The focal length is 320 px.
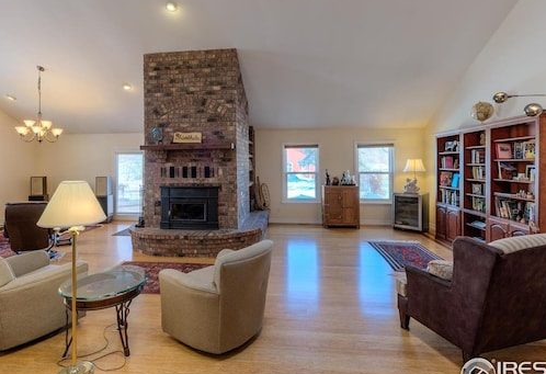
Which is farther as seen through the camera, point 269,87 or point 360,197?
point 360,197

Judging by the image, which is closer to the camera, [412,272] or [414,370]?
[414,370]

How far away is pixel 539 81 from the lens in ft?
15.0

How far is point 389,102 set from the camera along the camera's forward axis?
7.10 metres

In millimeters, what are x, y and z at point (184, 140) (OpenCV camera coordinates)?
(-1530, -788, 5483)

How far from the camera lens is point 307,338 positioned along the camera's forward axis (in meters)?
2.73

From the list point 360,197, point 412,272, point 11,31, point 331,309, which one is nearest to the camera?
point 412,272

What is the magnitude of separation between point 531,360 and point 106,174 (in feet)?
29.9

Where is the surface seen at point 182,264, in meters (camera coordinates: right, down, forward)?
(-1.37, 1.17, 4.73)

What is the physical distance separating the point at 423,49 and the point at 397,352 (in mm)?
4863

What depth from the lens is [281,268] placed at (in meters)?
4.72

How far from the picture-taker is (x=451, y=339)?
2453 mm

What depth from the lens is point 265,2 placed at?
446 centimetres

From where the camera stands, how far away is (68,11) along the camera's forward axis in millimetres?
4487

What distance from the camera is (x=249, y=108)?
7272 mm

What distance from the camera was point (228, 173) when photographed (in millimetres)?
5604

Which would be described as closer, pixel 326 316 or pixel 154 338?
pixel 154 338

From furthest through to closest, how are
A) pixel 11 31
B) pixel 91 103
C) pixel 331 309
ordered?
pixel 91 103, pixel 11 31, pixel 331 309

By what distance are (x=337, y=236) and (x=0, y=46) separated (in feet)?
23.3

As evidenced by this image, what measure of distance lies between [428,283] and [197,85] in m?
4.58

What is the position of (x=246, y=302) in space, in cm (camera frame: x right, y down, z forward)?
(-21, 89, 247)

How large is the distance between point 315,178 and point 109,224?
5561 millimetres

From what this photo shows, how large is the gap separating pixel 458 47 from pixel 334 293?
4.52 m
